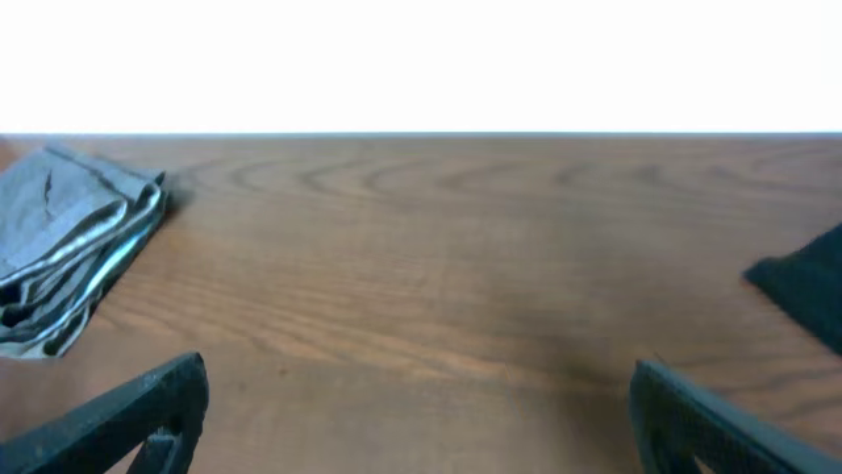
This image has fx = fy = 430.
1. Is the gripper currently to the right of the black garment located at (809, 285), so that it must move left? Answer in JSON.
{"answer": false}
2. How far must the jaws travel forward to reach the level of the black garment located at (809, 285) (millimetres)? Roughly is fine. Answer in JSON.
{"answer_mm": 240}
